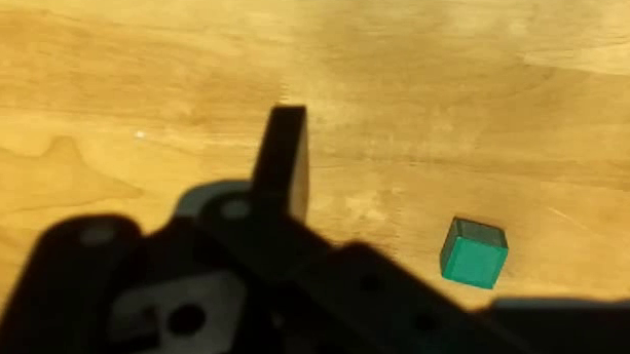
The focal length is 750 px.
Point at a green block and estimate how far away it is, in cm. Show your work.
Pixel: (474, 250)
Edges: (443, 245), (504, 262)
Span in pixels = √((504 - 443)² + (262 - 245)²) = 63 px
True span ≈ 3.9 cm
Depth = focal length × true span / span in pixels = 750 × 3.9 / 63 = 46.4 cm
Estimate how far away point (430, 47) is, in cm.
45.9
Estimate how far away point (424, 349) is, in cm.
7.9
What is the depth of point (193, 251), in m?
0.11
